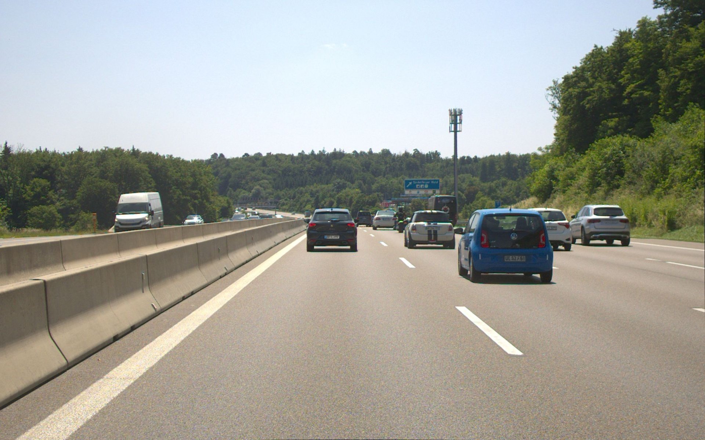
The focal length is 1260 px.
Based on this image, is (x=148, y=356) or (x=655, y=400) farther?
(x=148, y=356)

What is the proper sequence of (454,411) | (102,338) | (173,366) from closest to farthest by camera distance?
1. (454,411)
2. (173,366)
3. (102,338)

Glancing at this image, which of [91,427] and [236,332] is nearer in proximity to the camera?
[91,427]

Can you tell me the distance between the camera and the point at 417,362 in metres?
12.3

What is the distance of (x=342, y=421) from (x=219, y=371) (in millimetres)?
3088

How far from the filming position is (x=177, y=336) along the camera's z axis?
14.5 m

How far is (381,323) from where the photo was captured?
16256 mm

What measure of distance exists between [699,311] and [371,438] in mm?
11291

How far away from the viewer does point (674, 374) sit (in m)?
11.4

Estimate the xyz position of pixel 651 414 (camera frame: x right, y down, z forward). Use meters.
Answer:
(2.22, 1.45, 9.25)

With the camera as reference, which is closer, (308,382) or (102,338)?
(308,382)

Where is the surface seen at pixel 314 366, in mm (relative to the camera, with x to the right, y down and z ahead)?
(-340, 1426, 11936)

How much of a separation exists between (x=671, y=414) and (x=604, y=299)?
11.2 metres

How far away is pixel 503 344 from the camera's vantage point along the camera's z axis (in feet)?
45.2

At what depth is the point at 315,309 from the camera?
18306 mm

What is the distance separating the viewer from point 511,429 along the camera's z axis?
28.2 feet

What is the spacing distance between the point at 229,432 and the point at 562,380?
3.65 m

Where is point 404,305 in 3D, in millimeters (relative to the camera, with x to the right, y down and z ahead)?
(822, 1366, 19141)

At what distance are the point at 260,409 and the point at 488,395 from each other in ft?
6.38

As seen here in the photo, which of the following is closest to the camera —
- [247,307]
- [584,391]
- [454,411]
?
[454,411]

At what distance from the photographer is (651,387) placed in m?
10.7

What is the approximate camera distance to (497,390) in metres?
10.4

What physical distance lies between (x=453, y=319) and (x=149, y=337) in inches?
168
